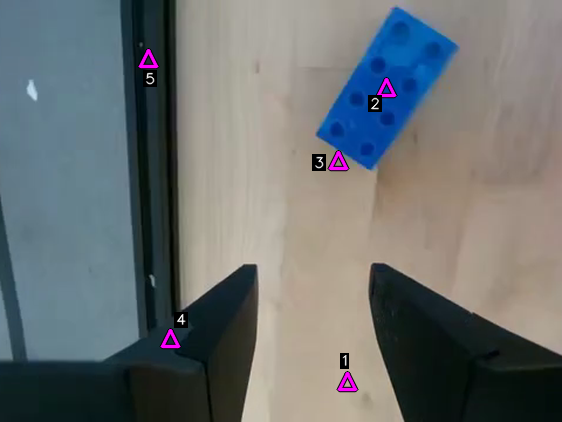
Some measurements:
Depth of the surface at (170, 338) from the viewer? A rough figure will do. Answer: 6 cm
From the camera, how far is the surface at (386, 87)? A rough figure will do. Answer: 16 cm
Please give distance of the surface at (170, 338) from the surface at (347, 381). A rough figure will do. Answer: 20 cm
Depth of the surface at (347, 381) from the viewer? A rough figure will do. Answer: 23 cm
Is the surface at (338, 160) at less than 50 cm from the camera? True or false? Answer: True
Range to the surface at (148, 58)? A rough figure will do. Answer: 19 cm
